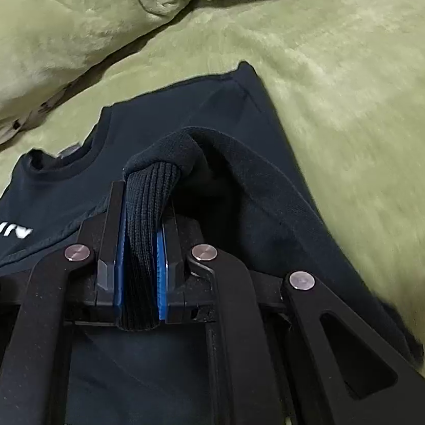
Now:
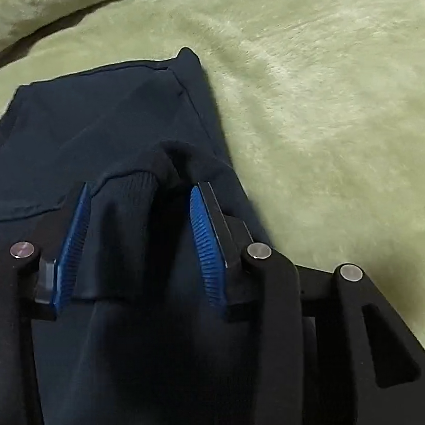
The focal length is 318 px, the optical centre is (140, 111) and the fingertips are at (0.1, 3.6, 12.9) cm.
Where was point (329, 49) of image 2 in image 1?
[353, 46]
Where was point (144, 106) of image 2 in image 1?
[216, 111]
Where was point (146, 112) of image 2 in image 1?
[218, 115]
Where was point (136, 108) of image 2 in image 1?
[209, 113]
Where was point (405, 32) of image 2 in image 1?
[412, 22]
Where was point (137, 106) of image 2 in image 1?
[210, 112]
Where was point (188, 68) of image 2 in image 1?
[247, 77]
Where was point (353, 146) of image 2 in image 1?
[377, 120]
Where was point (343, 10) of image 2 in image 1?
[362, 11]
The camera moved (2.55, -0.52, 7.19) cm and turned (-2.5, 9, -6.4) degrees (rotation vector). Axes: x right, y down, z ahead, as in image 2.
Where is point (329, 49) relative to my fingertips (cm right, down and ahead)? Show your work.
Same point in image 1: (353, 46)
Lens distortion: too large to triangulate
Depth by eye ≈ 22.8 cm
Right of the camera ≈ 15.8 cm
Down from the camera ≈ -5.2 cm
From the fingertips = (right, down, depth) − fingertips = (15.8, -5.2, 22.8) − (0.1, 3.6, 12.9) = (15.7, -8.8, 9.9) cm
If I closed now, would that point be between the fingertips? no
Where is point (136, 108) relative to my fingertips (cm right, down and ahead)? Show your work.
Same point in image 1: (209, 113)
Lens distortion: too large to triangulate
Depth by eye ≈ 25.4 cm
Right of the camera = (x − centre x) × depth ÷ focal length = (136 − 140) × 25.4 ÷ 318 = -0.3 cm
Down from the camera = (y − centre y) × depth ÷ focal length = (108 − 111) × 25.4 ÷ 318 = -0.2 cm
From the fingertips = (right, down, depth) − fingertips = (-0.3, -0.2, 25.4) − (0.1, 3.6, 12.9) = (-0.4, -3.8, 12.5) cm
If I closed now, would that point be between the fingertips? no
